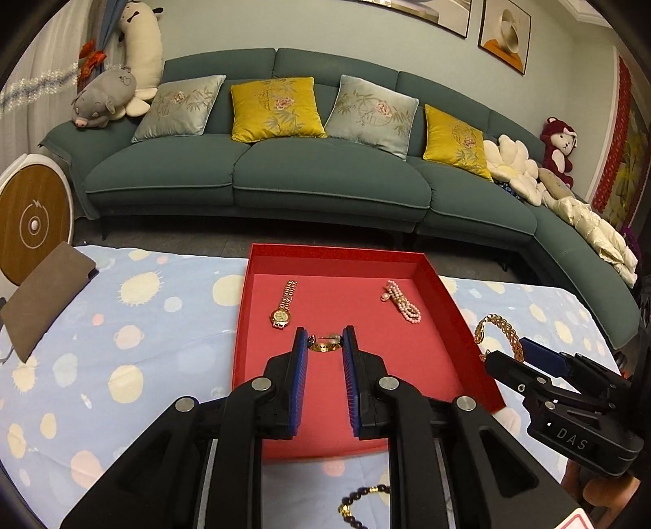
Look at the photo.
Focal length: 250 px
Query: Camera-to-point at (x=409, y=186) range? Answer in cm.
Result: Approximately 83.1 cm.
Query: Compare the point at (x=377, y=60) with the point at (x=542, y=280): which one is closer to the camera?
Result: The point at (x=542, y=280).
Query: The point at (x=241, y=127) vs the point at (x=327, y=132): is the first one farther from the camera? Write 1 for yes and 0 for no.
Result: 0
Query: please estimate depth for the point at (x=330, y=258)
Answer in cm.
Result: Approximately 32.8 cm.
